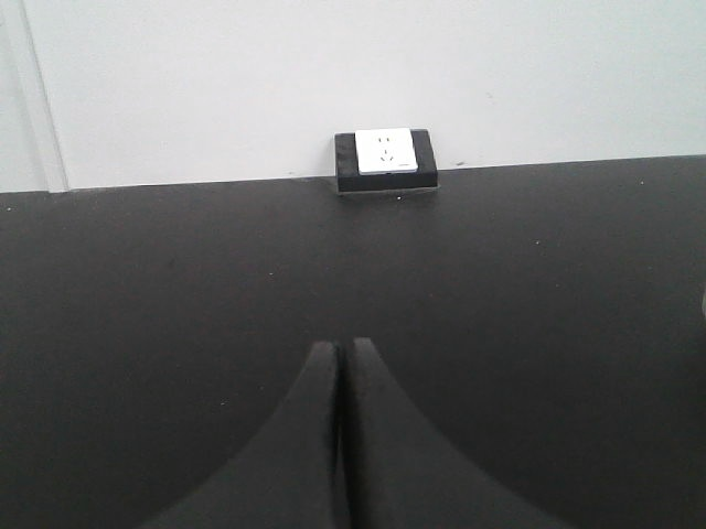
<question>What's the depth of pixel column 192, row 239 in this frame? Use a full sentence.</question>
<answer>Pixel column 192, row 239 is at a depth of 24.5 in.</answer>
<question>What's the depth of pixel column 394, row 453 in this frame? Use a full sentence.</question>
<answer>Pixel column 394, row 453 is at a depth of 2.9 in.</answer>
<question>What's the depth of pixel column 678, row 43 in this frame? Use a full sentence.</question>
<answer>Pixel column 678, row 43 is at a depth of 32.5 in.</answer>
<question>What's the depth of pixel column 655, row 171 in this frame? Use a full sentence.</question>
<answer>Pixel column 655, row 171 is at a depth of 32.8 in.</answer>
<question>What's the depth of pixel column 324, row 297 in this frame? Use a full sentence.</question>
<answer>Pixel column 324, row 297 is at a depth of 19.5 in.</answer>
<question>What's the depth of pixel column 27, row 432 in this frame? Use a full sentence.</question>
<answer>Pixel column 27, row 432 is at a depth of 13.5 in.</answer>
